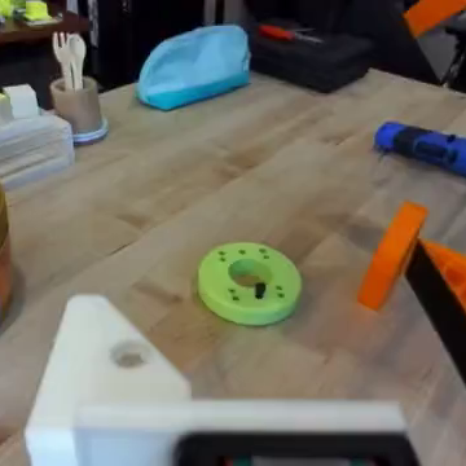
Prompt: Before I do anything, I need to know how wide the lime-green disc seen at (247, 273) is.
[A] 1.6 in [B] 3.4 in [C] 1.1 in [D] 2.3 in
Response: B

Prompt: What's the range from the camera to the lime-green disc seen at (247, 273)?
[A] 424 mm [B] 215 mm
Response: A

